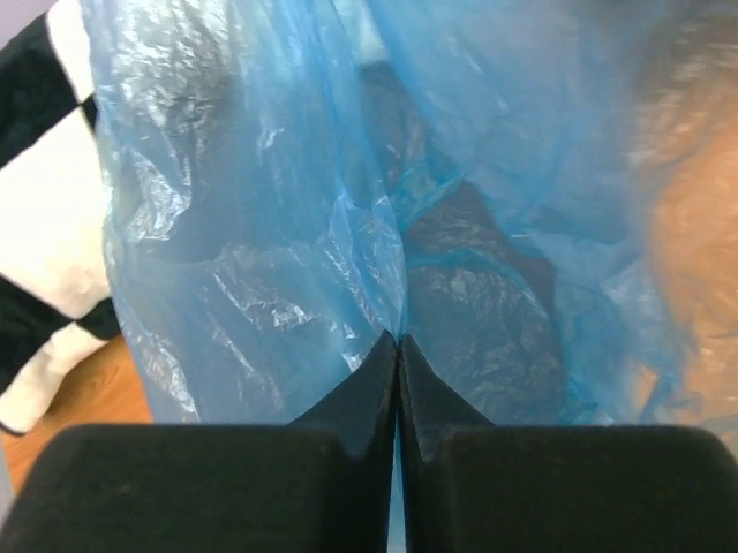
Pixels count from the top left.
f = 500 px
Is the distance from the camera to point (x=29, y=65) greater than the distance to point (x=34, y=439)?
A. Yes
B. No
B.

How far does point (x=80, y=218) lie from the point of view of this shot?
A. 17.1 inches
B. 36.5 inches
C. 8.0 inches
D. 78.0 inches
A.

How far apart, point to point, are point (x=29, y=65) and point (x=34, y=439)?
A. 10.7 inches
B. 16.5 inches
B.

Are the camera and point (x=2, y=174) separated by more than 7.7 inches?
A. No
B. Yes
B.

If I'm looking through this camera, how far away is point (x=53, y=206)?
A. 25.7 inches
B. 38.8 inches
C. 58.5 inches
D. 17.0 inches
D.

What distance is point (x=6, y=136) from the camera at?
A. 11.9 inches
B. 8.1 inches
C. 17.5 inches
C.

